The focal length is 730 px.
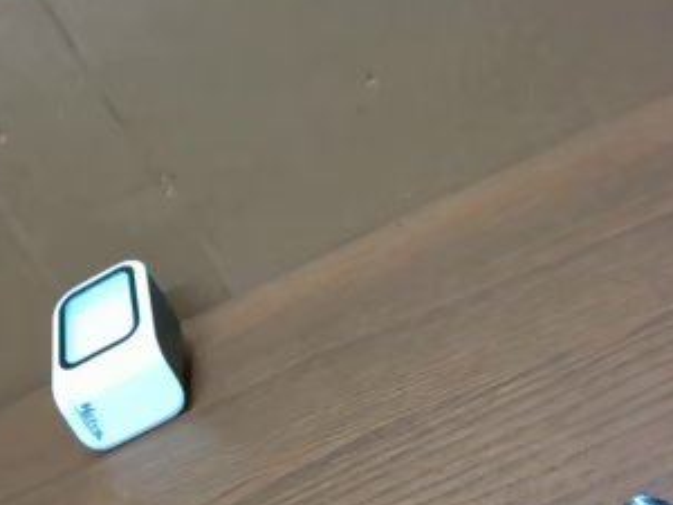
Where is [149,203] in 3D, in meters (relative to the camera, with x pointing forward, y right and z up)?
(0.628, -0.165, 0.043)

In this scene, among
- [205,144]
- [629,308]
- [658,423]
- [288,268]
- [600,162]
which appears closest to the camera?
[658,423]

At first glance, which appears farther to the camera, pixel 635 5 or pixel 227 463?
pixel 635 5

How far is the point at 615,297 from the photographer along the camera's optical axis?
0.416m

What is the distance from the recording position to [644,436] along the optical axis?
0.327 m

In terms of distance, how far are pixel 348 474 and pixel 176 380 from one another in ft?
0.574

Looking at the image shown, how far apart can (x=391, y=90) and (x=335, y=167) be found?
7.7 cm

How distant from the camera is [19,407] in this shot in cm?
67.9

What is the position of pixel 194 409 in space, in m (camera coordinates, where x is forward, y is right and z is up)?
(0.523, -0.105, -0.115)

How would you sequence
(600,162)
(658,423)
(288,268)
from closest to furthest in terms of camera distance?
(658,423) → (600,162) → (288,268)

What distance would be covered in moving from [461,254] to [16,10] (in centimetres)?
39.4

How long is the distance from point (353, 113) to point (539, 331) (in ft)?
0.858

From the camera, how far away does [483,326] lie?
17.61 inches

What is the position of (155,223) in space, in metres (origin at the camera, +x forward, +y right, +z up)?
(0.637, -0.161, 0.026)

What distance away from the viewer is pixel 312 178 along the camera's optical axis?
2.051ft

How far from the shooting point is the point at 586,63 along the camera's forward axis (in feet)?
1.950

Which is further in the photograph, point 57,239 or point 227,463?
point 57,239

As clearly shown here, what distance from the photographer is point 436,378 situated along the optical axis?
1.400 feet

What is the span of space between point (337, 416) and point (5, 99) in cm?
38.7

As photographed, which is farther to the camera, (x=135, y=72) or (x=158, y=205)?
(x=158, y=205)

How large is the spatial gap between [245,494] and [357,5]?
0.371 meters

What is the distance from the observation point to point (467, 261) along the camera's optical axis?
52.1 cm

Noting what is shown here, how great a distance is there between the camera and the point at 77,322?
1.830ft
